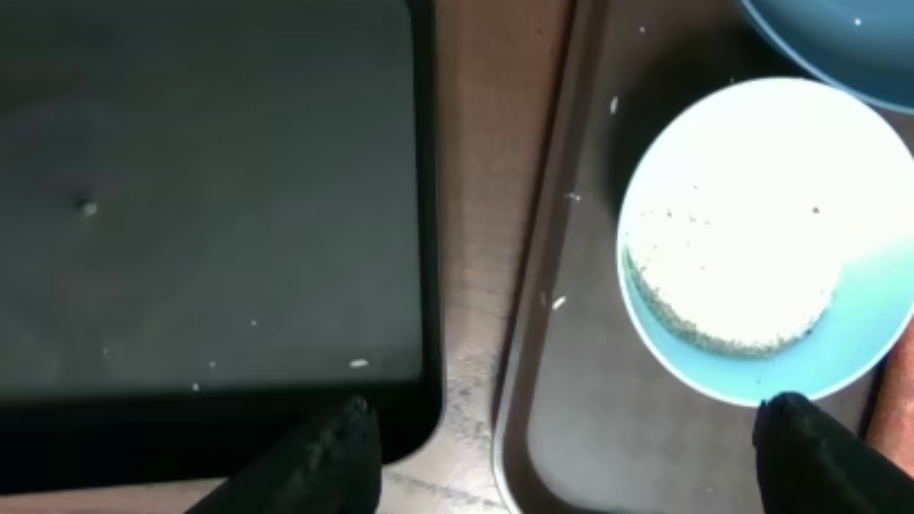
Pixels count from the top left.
### To get my fingers lined up with the black tray seen at column 140, row 106, which way and how far do I move sideways? [centimeters]
Left 15.9 cm.

### How far from the tips of my gripper is the bowl seen at column 784, row 142? [centimeters]
Roughly 22.2 cm.

